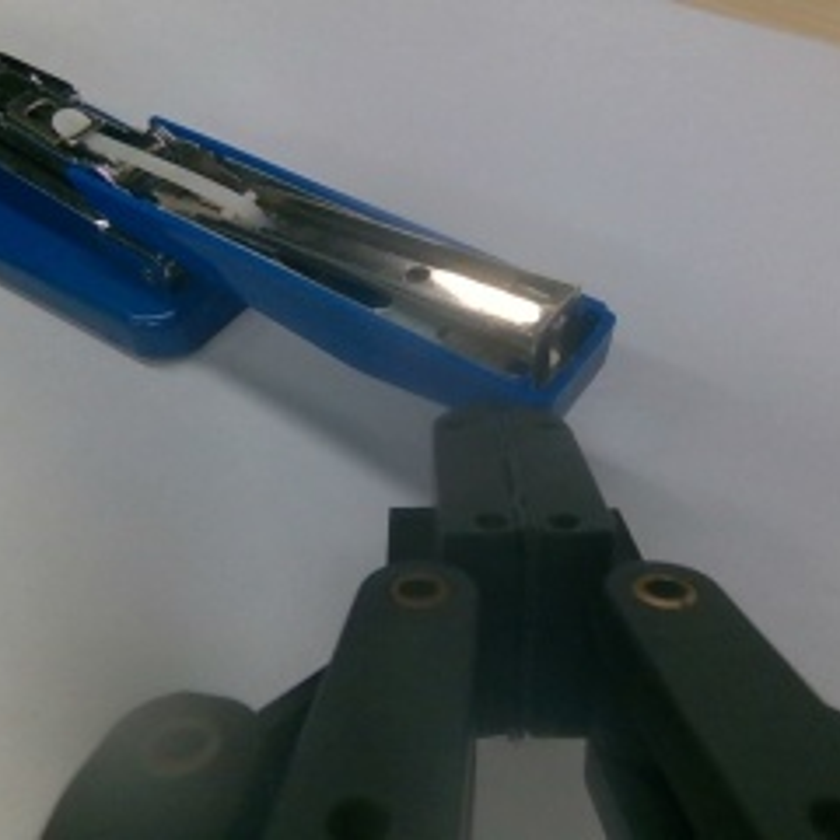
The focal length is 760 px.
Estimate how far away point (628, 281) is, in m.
0.178
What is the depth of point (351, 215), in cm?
13.9
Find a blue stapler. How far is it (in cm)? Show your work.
Position in the image: (145, 229)
Edge pixels: (140, 356), (227, 149)
Size in pixels = √((227 − 140)² + (356 − 149)²) = 225 px
True size ≈ 4.7 cm
Depth = focal length × true size ÷ size in pixels = 760 × 4.7 ÷ 225 = 15.9 cm
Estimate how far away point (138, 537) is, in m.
0.141
